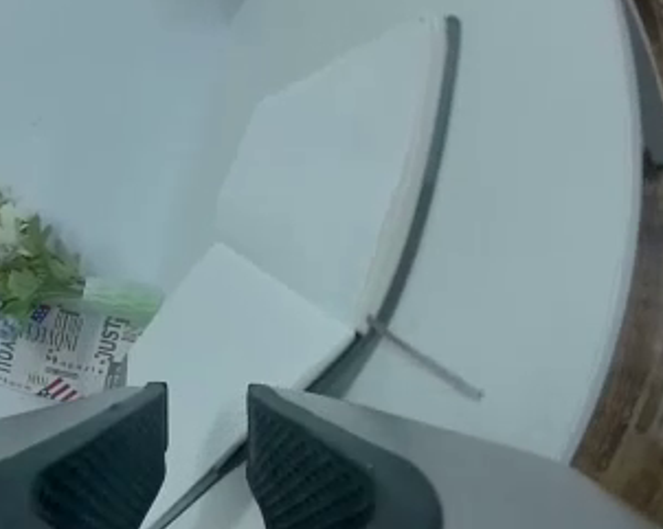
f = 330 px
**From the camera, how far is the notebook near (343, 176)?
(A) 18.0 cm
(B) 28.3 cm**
(A) 18.0 cm

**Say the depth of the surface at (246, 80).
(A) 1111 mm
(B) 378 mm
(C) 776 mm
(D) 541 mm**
(B) 378 mm

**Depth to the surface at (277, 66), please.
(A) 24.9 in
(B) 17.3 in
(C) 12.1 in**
(C) 12.1 in

